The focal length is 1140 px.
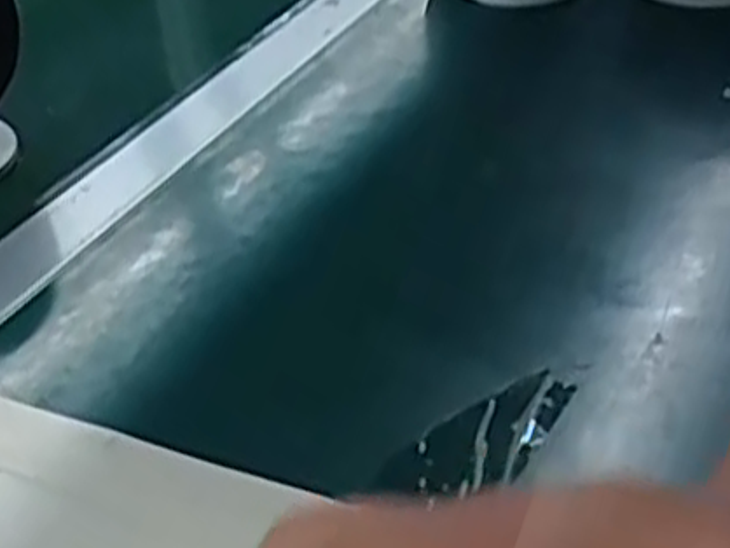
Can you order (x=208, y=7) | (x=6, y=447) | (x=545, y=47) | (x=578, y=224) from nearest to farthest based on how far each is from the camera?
(x=6, y=447)
(x=578, y=224)
(x=545, y=47)
(x=208, y=7)

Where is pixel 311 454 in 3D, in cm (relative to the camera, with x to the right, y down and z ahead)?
(-1.8, 6.1, 38.9)

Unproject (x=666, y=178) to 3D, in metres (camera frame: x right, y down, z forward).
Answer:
(0.142, -0.045, 0.543)

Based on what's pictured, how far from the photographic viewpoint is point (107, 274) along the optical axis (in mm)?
486

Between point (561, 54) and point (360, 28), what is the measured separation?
0.127m

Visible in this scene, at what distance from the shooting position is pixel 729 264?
18.89 inches

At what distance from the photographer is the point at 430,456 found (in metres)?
0.392

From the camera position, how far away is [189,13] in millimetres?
1410

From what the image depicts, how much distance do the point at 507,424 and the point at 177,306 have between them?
0.147 meters

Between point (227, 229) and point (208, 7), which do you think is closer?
point (227, 229)

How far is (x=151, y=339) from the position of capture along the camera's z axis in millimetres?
449

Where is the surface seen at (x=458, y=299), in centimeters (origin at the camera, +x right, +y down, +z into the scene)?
(3.8, 1.0, 46.1)

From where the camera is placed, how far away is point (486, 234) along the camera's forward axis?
49.4 centimetres

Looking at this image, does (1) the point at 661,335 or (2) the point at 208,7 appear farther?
(2) the point at 208,7

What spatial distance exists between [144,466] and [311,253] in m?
0.141

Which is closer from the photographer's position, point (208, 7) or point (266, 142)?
point (266, 142)

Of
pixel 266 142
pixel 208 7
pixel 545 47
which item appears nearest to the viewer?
pixel 266 142

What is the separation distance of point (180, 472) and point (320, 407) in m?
0.055

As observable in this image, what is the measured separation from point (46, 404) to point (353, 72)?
0.967 feet

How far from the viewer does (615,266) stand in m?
0.480

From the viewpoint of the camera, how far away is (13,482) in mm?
381

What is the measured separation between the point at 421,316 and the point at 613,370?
0.077m

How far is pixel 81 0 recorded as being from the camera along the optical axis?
1.456 m
